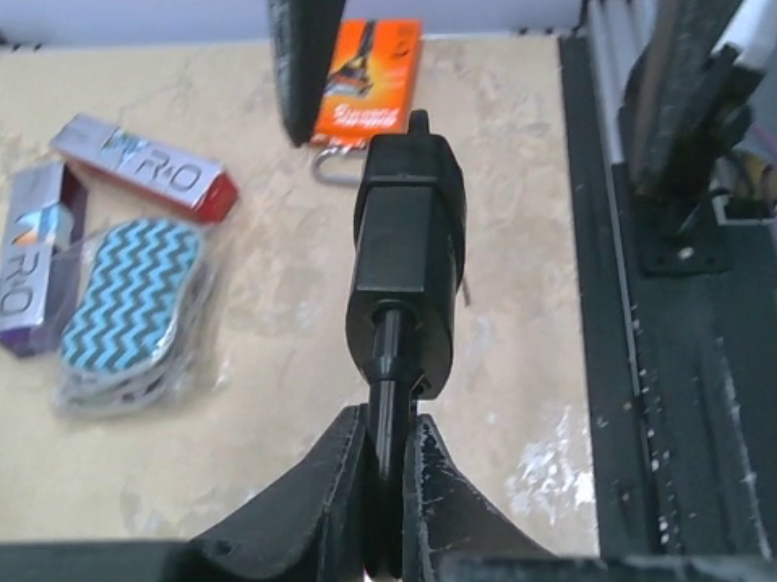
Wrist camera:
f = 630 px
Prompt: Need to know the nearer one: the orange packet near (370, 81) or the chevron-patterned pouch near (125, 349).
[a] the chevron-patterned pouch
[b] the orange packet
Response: [a] the chevron-patterned pouch

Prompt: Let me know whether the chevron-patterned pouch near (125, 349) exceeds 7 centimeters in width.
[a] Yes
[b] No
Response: [a] Yes

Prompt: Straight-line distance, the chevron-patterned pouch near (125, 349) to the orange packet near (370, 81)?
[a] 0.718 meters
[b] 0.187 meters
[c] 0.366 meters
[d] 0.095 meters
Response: [c] 0.366 meters

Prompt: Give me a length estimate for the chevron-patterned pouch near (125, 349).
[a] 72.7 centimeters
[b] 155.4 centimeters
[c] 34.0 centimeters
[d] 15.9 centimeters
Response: [d] 15.9 centimeters

